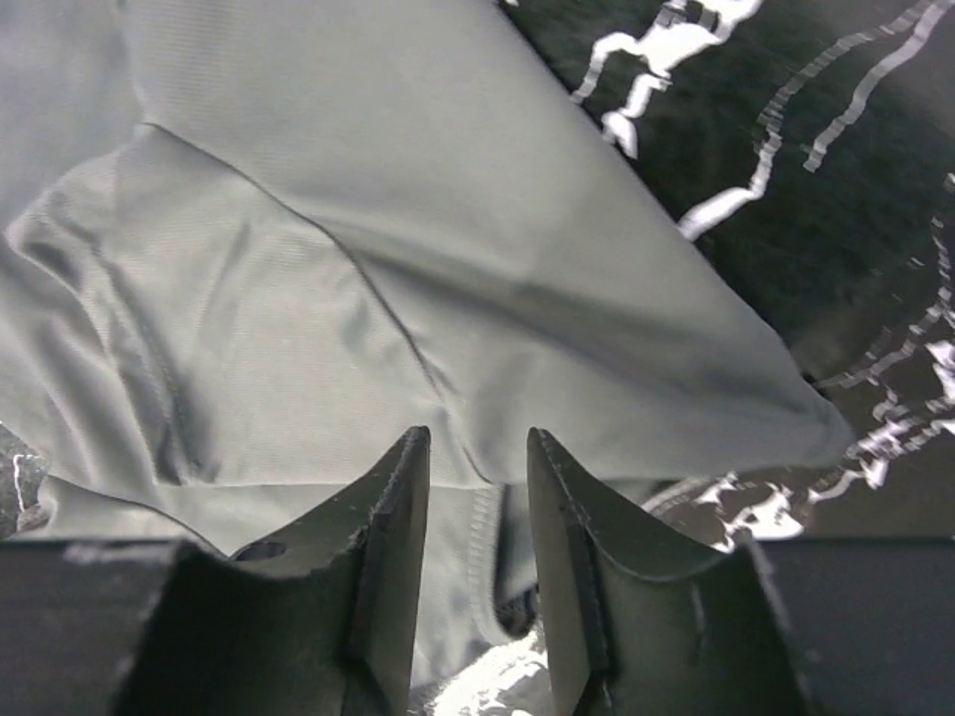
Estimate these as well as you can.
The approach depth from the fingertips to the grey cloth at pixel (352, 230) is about 0.089 meters.
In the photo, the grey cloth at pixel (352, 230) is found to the left of the gripper.
